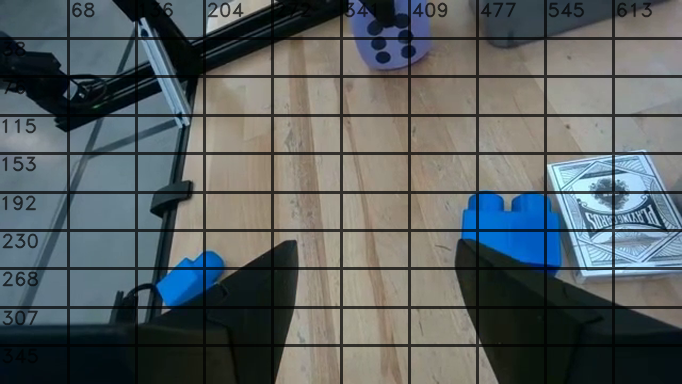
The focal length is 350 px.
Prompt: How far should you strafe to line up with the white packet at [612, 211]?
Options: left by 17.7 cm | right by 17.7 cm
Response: right by 17.7 cm

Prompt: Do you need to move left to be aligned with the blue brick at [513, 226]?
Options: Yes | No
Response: No

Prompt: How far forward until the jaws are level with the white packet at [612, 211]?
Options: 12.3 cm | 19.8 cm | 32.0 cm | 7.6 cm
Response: 12.3 cm

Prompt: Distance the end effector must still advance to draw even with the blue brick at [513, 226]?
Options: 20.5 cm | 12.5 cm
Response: 12.5 cm

